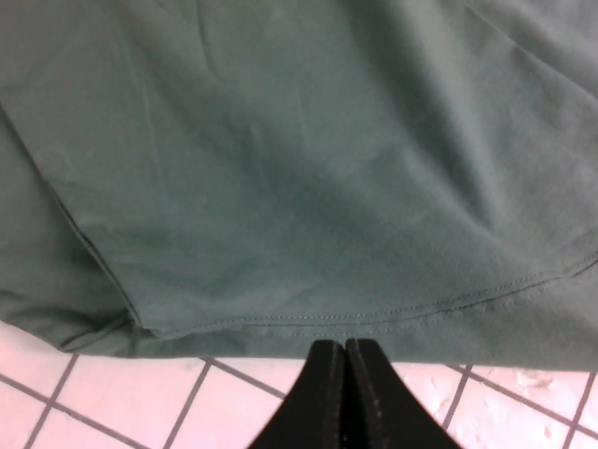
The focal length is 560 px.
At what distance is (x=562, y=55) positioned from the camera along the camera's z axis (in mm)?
249

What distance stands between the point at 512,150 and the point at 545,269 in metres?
0.052

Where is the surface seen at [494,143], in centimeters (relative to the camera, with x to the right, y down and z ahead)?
(8.4, -3.5, 24.1)

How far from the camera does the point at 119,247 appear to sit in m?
0.231

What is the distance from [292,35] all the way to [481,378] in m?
0.166

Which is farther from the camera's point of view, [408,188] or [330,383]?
[408,188]

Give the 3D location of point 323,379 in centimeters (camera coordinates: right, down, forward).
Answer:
(0.4, 2.6, 9.5)

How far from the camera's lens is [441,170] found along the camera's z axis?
23.9 cm

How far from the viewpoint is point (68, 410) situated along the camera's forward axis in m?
0.222

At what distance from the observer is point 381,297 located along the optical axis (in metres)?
0.229

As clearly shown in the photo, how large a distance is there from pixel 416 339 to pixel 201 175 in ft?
0.365

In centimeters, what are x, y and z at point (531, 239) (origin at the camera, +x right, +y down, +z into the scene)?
(9.8, 0.6, 23.4)

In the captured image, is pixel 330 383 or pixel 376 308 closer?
pixel 330 383

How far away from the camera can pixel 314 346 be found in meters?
0.111

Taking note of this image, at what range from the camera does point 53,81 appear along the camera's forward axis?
244mm

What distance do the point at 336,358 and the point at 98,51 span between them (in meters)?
0.196

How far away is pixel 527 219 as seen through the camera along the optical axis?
236 millimetres

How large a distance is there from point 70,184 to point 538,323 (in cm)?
19.9

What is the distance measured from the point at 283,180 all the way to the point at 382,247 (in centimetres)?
5.0

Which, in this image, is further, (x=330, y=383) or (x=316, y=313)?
(x=316, y=313)

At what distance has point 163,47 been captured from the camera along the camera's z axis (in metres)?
0.247
